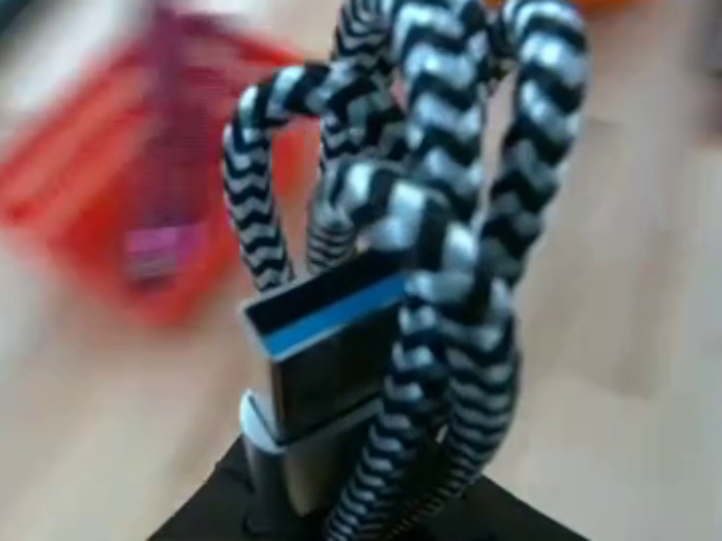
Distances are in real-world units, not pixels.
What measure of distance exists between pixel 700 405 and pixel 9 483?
0.299m

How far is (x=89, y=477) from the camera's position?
259mm

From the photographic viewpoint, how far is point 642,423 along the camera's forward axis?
0.290 m

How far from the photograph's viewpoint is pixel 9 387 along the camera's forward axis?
27.7 centimetres

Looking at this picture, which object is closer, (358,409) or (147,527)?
(358,409)

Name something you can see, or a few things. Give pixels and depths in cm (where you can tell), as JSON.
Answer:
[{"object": "coiled black-and-white braided USB cable", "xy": [417, 179]}, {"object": "blue tongue", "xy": [318, 324], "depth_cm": 6.5}]

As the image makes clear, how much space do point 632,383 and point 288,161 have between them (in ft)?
0.616

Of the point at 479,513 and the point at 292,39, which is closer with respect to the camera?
the point at 479,513

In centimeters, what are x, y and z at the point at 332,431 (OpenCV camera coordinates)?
(-0.3, 1.7, 6.8)

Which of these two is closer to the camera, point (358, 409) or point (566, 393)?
point (358, 409)

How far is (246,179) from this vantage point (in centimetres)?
7.4

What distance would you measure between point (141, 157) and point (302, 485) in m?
0.265

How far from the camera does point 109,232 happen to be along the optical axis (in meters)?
0.287

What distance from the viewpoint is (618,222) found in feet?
1.132

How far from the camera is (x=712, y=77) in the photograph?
400 millimetres

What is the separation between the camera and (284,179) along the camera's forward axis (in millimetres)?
328

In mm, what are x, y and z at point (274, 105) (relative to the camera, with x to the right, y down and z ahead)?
(-9, -18, 70)

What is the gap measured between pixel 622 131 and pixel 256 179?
0.344 meters
